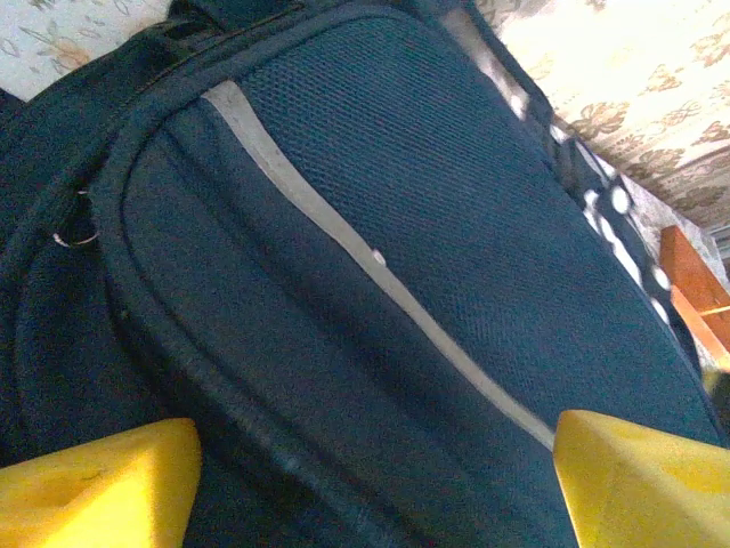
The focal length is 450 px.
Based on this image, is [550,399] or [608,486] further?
[550,399]

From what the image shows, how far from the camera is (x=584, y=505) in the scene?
0.271 ft

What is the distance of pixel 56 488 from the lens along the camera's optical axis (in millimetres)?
71

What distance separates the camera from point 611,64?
46.3 centimetres

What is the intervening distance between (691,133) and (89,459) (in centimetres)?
69.2

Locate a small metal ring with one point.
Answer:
(73, 238)

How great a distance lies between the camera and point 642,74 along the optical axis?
1.559 ft

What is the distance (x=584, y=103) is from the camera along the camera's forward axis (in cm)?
51.2

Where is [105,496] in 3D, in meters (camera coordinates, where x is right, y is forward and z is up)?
(-0.038, 0.064, -0.032)

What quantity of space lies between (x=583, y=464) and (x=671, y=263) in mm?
567

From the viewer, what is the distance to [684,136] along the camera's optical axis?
55.7 cm

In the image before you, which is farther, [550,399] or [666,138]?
[666,138]

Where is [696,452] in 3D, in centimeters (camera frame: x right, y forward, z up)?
(5.3, 7.1, -2.9)

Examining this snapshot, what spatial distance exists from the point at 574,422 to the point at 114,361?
0.340 ft

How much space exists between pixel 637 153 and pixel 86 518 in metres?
0.69

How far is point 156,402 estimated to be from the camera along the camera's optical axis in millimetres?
103

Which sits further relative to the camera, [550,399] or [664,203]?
[664,203]

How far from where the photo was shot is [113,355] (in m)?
0.11
